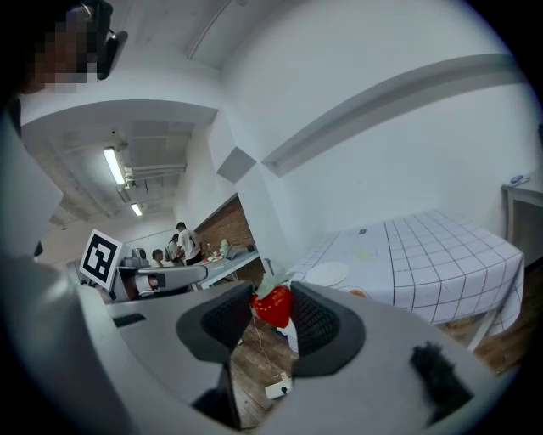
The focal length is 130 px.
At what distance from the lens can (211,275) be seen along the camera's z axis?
0.843 metres

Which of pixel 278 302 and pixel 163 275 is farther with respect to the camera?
pixel 163 275

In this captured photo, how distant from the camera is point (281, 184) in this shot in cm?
99.5

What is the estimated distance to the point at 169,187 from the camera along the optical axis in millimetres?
3017

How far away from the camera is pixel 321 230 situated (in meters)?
0.878

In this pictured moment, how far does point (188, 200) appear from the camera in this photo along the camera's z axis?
2.422 meters

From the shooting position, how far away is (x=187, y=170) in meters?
2.196

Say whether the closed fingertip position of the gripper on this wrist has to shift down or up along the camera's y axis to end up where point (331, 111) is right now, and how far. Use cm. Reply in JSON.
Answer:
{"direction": "up", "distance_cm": 57.9}

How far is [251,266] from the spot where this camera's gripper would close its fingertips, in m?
1.642

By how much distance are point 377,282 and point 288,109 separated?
0.923 m

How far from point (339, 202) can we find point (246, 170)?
28.23 inches

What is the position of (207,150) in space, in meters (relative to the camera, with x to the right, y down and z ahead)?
(-0.871, -0.840, 1.491)

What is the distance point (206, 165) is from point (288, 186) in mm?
1271

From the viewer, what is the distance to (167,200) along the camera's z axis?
142.65 inches

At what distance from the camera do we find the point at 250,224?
1078mm

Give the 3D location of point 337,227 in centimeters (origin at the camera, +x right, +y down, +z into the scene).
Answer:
(42.9, 8.9, 79.7)

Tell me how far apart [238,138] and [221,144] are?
18.3 centimetres

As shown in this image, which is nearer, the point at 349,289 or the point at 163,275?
the point at 163,275

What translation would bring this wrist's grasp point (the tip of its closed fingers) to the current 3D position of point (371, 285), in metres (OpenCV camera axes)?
(0.269, 0.137, 0.159)

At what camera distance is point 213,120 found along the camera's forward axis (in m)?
0.919

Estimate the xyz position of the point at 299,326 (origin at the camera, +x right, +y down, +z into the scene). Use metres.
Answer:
(0.021, 0.093, 0.084)

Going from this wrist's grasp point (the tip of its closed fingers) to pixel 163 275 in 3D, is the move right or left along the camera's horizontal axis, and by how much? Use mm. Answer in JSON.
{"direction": "left", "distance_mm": 150}

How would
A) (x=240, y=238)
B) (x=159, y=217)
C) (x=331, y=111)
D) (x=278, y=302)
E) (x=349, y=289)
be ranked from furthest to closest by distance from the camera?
(x=159, y=217), (x=240, y=238), (x=331, y=111), (x=349, y=289), (x=278, y=302)

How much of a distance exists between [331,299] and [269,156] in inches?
35.99

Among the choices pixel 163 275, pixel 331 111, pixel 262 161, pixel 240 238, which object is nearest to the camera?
pixel 163 275

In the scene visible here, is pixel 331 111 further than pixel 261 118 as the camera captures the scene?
No
